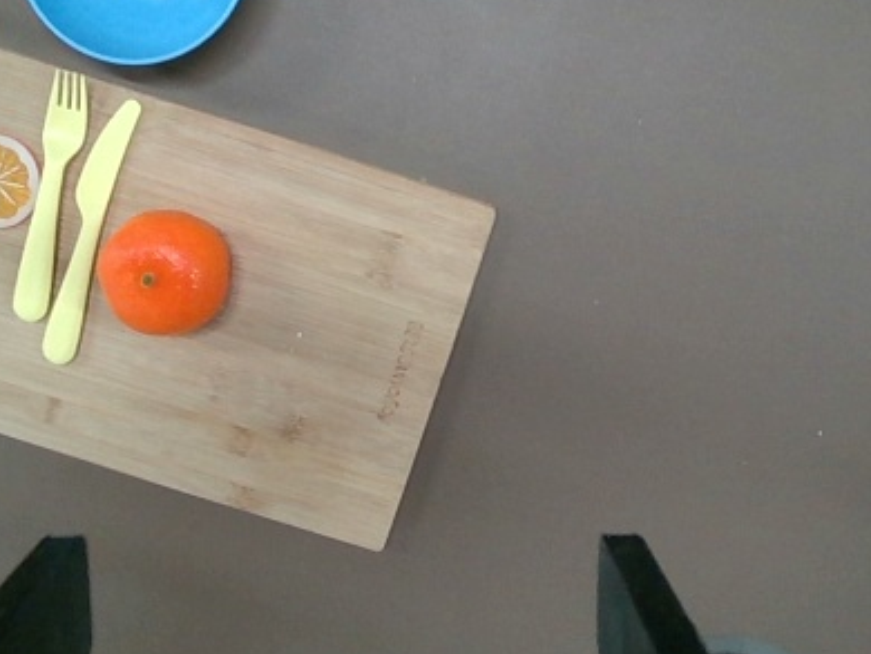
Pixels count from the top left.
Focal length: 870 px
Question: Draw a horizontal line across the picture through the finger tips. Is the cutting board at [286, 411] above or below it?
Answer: The cutting board at [286, 411] appears above the finger tips in the picture.

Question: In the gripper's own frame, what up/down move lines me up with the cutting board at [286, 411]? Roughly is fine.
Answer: Go 0.09 m down.

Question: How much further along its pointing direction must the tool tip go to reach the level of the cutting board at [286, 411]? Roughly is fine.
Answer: About 0.39 m.

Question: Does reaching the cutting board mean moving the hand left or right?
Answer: Looks like left.

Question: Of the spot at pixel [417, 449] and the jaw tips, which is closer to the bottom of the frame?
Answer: The jaw tips are nearer the bottom of the frame than the spot at pixel [417, 449].

